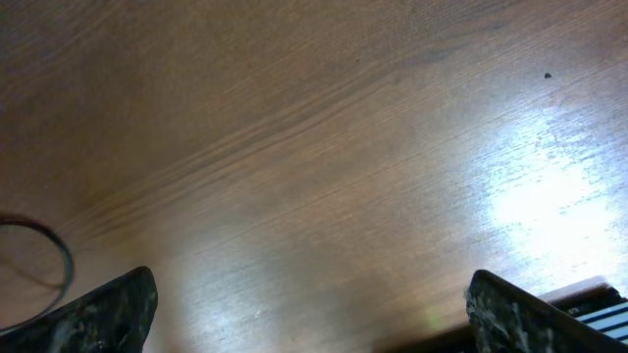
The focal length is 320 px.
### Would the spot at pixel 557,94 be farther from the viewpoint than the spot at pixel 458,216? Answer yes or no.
No.

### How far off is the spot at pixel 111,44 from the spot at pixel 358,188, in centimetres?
27.7

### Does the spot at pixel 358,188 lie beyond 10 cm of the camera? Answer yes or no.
Yes.

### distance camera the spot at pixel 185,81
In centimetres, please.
30.5

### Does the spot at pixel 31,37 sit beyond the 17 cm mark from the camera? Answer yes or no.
Yes.

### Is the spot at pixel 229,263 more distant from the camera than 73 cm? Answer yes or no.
No.

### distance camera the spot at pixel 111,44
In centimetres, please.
29.8

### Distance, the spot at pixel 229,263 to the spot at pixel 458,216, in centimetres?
26.4

